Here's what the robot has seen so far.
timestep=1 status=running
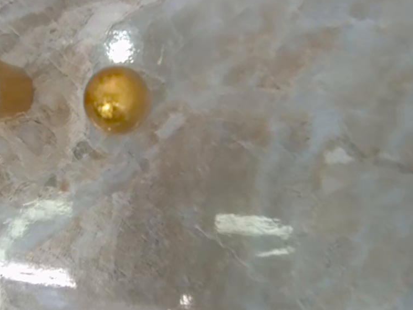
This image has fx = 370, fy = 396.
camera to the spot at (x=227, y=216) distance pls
13.6cm.
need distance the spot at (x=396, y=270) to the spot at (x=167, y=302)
Roughly 7.7cm.
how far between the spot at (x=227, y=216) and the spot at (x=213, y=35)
Looks like 5.7cm.
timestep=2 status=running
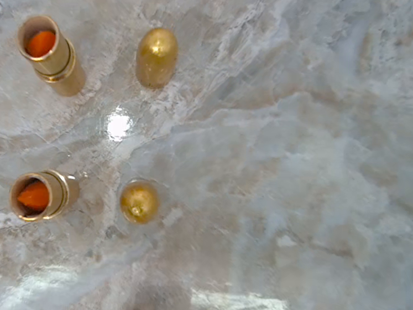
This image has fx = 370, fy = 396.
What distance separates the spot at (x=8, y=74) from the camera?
17.7cm, roughly.
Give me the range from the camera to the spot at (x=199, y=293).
About 19.0cm from the camera.
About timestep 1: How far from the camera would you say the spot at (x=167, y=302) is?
13.6cm from the camera.
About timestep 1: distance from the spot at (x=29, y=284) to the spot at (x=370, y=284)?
Close to 11.9cm.
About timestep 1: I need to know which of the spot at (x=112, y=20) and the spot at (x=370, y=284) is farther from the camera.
The spot at (x=370, y=284), it's more distant.
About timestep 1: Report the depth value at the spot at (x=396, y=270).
14.7cm or so.
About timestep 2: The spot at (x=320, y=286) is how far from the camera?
Around 20.0cm.
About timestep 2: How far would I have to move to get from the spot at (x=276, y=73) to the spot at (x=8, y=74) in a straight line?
13.7cm or so.
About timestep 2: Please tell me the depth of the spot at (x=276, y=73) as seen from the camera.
It's about 20.2cm away.
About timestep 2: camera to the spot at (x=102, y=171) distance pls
18.4cm from the camera.
